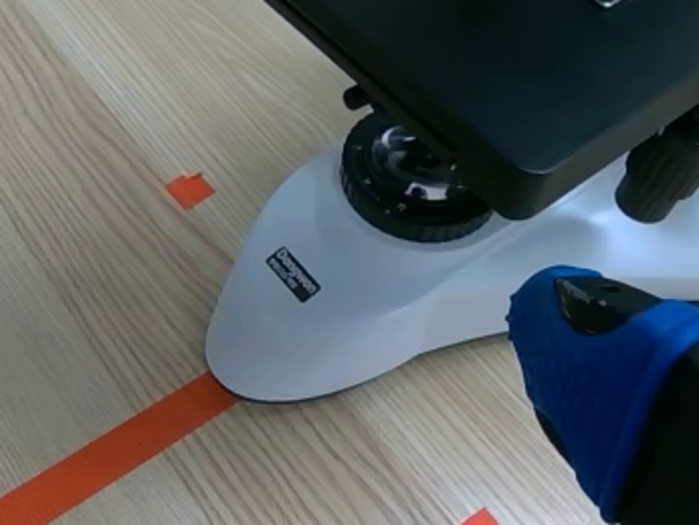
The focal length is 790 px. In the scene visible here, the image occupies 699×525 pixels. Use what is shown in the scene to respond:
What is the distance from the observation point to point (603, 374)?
0.100 meters

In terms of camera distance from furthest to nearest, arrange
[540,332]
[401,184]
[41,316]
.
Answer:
1. [41,316]
2. [401,184]
3. [540,332]

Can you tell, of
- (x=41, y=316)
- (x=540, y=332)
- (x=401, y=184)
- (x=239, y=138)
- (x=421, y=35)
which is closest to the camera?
(x=540, y=332)

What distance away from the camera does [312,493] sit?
1.020ft

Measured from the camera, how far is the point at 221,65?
0.442 metres

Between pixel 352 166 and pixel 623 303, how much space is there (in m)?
0.208

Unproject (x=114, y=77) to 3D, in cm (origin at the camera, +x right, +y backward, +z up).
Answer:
(-12.9, -42.7, 10.1)

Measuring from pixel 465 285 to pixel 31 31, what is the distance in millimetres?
299

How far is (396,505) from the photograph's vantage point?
312mm

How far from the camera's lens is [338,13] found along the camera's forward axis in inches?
7.94

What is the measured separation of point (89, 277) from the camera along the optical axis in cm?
35.4

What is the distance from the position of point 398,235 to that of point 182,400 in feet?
0.377

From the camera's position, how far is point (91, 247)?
36.3 cm

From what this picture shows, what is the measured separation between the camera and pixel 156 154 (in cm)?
40.0

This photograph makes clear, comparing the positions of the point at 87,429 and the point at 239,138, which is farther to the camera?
the point at 239,138

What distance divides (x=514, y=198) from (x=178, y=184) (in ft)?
0.783

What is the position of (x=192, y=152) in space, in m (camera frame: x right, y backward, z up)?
(-0.080, -0.403, 0.056)

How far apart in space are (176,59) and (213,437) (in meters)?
0.226

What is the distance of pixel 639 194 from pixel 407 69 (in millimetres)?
149

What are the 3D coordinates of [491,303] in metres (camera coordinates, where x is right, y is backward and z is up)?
(0.056, -0.320, -0.017)

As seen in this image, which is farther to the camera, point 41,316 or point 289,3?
point 41,316

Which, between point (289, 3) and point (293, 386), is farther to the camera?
point (293, 386)

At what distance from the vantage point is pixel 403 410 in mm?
336
